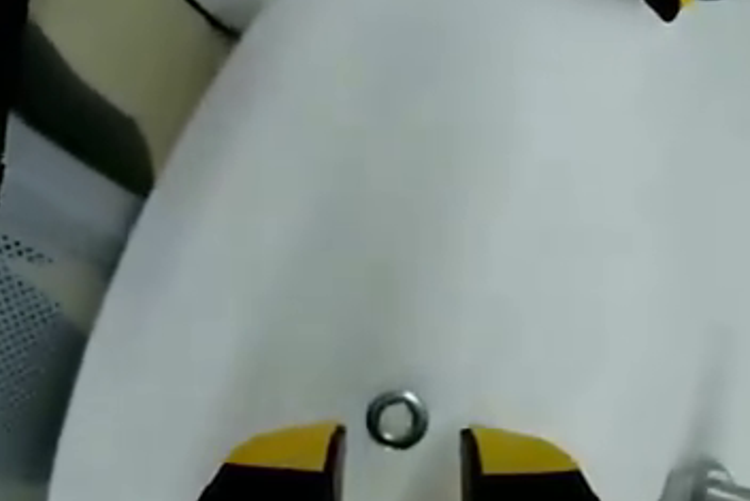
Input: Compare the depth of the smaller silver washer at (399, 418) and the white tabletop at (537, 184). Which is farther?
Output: The white tabletop is farther.
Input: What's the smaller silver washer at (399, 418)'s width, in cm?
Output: Something like 1.9 centimetres.
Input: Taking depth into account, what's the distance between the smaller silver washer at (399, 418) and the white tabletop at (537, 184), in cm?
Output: Roughly 9.5 centimetres in a straight line.
